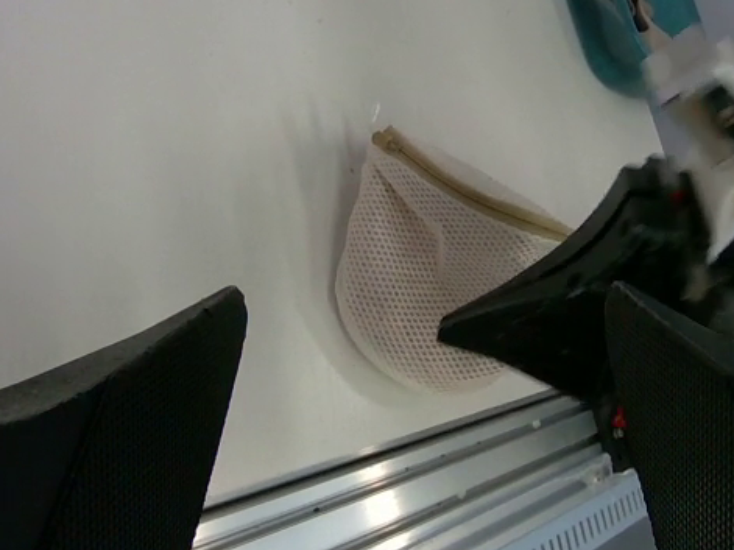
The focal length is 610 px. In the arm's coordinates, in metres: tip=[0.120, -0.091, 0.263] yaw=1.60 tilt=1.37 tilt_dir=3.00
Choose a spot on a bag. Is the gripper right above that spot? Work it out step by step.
Bag: pixel (440, 234)
Spot straight below the gripper: (121, 406)
Error right in the image ~ 0.163 m
Error up in the image ~ 0.120 m
Image right, in the arm's axes = (cos(yaw), sin(yaw)) = (cos(1.60), sin(1.60)) = (-0.029, 1.000)
Image up, in the arm's axes = (-sin(yaw), cos(yaw)) = (-1.000, -0.029)
Move = error right * image right + error up * image up = 0.163 * (-0.029, 1.000) + 0.120 * (-1.000, -0.029) = (-0.125, 0.160) m
Target = tip + move = (0.120, -0.091) + (-0.125, 0.160) = (-0.005, 0.069) m
Length of the move = sqrt((-0.125)**2 + 0.160**2) = 0.203 m
Lined up (within 0.02 m)? 0.203 >= 0.02, so no
